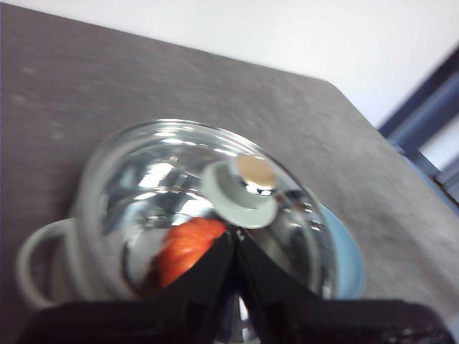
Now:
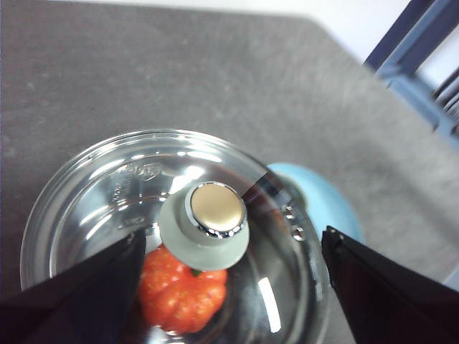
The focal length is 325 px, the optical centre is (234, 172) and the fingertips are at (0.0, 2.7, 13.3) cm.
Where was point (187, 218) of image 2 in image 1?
[232, 178]
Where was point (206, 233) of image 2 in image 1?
[247, 189]
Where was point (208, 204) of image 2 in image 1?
[250, 169]
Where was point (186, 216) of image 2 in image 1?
[230, 175]
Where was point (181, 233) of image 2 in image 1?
[221, 193]
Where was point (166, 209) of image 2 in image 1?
[209, 176]
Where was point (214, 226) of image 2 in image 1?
[254, 185]
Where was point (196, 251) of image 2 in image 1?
[235, 208]
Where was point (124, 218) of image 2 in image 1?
[157, 203]
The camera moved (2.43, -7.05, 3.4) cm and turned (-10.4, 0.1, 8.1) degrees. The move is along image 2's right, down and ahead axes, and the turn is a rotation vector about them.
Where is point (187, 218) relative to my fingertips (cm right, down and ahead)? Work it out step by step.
Same point in image 1: (232, 178)
Lens distortion: small
Corrected for the turn = (232, 178) rotated by (10.4, -0.1, -8.1) degrees = (228, 119)
Shift in y = 119 − 218 = -99 px
Pixels from centre = 119 − 172 = -53 px
Depth = (focal length × move down − pixels from centre × move ahead) / shift = (325 × (-7.05) − (-53) × 3.4) / (-99) = (-2291.25 − (-180.2)) / (-99) = -2111.05 / (-99) = 21.3 cm
Right of the camera = (x − centre x) × depth / focal length = (187 − 234) × 21.3 / 325 = -3.1 cm
Down from the camera = (y − centre y) × depth / focal length = (218 − 172) × 21.3 / 325 = 3.0 cm
Offset = (right, down, depth) − fingertips = (-3.1, 3.0, 21.3) − (0.0, 2.7, 13.3) = (-3.1, 0.3, 8.0) cm
Is that point where the fingertips would close? no
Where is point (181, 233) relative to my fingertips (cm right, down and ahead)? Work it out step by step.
Same point in image 1: (221, 193)
Lens distortion: small
Corrected for the turn = (221, 193) rotated by (10.4, -0.1, -8.1) degrees = (219, 136)
Shift in y = 136 − 233 = -97 px
Pixels from centre = 136 − 172 = -36 px
Depth = (focal length × move down − pixels from centre × move ahead) / shift = (325 × (-7.05) − (-36) × 3.4) / (-97) = (-2291.25 − (-122.4)) / (-97) = -2168.85 / (-97) = 22.4 cm
Right of the camera = (x − centre x) × depth / focal length = (181 − 234) × 22.4 / 325 = -3.7 cm
Down from the camera = (y − centre y) × depth / focal length = (233 − 172) × 22.4 / 325 = 4.2 cm
Offset = (right, down, depth) − fingertips = (-3.7, 4.2, 22.4) − (0.0, 2.7, 13.3) = (-3.7, 1.5, 9.1) cm
Is that point where the fingertips would close? no
